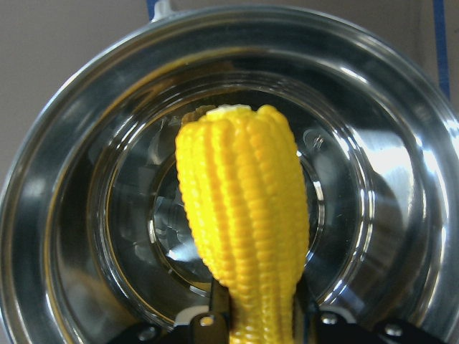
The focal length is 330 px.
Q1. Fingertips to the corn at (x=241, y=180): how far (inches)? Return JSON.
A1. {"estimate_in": 3}

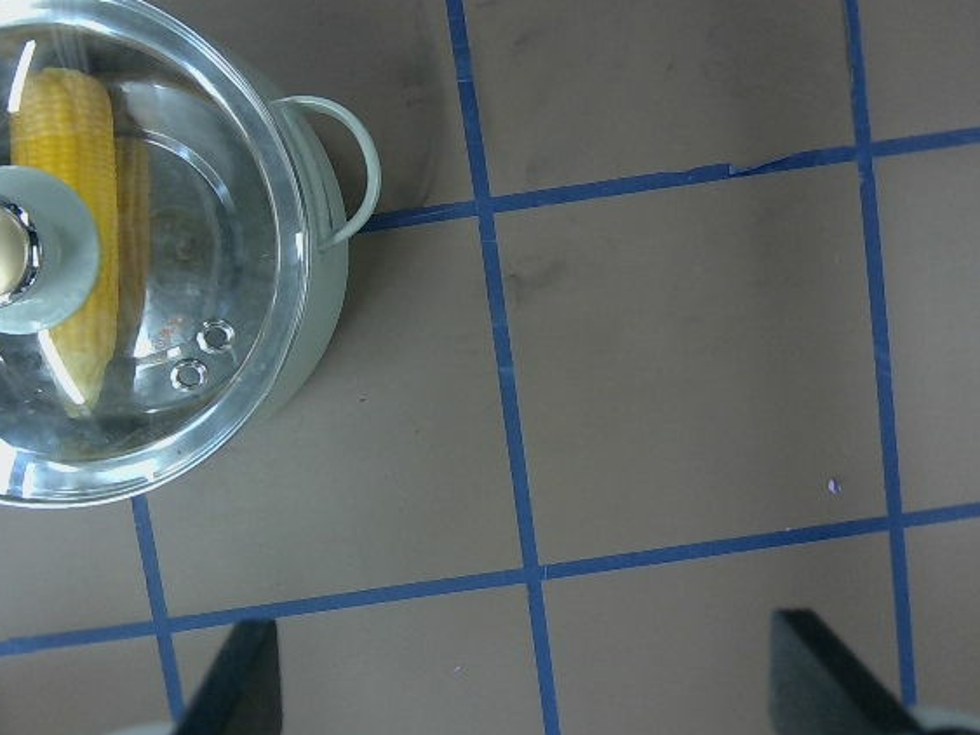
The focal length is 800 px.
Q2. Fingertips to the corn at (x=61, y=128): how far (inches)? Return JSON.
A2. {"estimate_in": 14}

